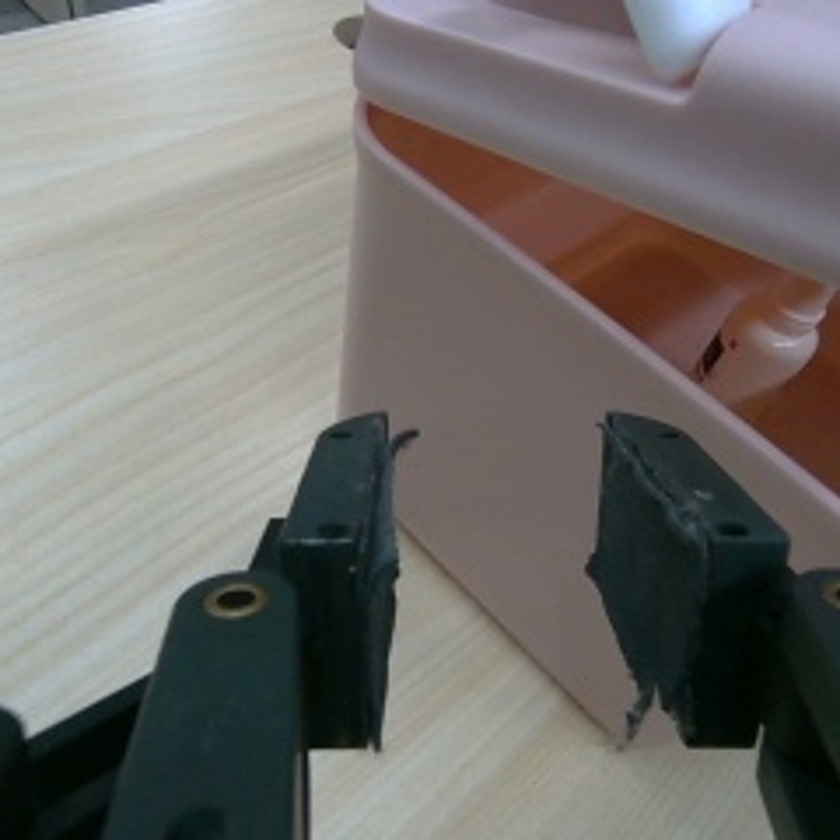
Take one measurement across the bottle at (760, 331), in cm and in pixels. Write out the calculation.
Physical size: about 2.9 cm
Edges: (736, 309), (800, 368)
Apparent size = sqrt((800 - 736)^2 + (368 - 309)^2) = 87 px
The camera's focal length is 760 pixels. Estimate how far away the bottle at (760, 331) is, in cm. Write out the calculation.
Depth = focal length * physical size / apparent size = 760 * 2.9 / 87 = 25.3 cm
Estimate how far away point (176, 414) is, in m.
0.26
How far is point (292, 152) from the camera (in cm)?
36.2
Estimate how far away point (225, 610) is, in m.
0.07
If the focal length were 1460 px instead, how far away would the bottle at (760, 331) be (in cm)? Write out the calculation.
Depth = focal length * physical size / apparent size = 1460 * 2.9 / 87 = 48.7 cm
